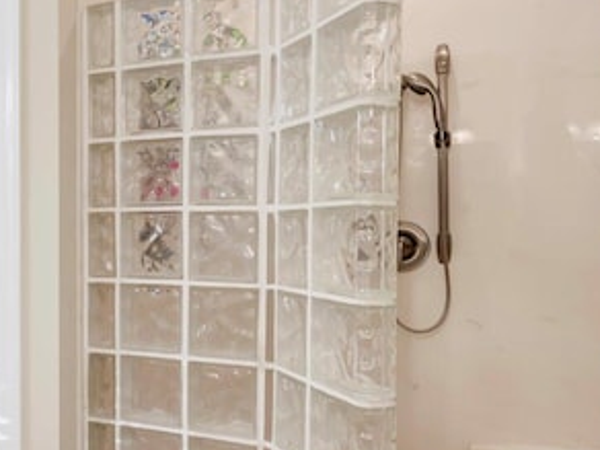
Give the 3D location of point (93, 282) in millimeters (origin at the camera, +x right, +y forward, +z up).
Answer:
(-648, 1761, -181)

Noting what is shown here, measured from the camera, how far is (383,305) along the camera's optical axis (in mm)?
1415

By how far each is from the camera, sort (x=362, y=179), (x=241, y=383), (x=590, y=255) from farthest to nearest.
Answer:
(x=590, y=255) → (x=241, y=383) → (x=362, y=179)

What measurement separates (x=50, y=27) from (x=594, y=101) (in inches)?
74.2

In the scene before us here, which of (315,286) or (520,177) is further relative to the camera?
(520,177)

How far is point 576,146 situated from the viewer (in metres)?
2.38

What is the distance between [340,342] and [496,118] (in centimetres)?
132

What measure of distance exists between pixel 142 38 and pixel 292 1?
460 mm

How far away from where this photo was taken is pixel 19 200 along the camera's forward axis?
5.41 feet

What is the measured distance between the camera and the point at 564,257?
7.84 ft

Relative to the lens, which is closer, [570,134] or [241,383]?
[241,383]

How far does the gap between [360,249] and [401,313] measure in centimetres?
113

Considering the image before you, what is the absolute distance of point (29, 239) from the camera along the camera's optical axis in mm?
1661

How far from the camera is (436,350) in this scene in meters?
2.49

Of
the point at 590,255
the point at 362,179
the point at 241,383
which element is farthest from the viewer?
the point at 590,255

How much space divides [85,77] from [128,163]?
305 mm

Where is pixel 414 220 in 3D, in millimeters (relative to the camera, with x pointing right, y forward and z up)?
(417, 2489, 17)

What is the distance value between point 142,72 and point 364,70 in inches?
28.0

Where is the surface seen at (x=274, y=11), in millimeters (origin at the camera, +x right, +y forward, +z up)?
(-85, 1702, 607)

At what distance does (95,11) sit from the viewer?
1749 mm

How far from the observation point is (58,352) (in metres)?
1.65

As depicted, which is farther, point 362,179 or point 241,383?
point 241,383

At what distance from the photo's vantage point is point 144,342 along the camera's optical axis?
1.75 metres
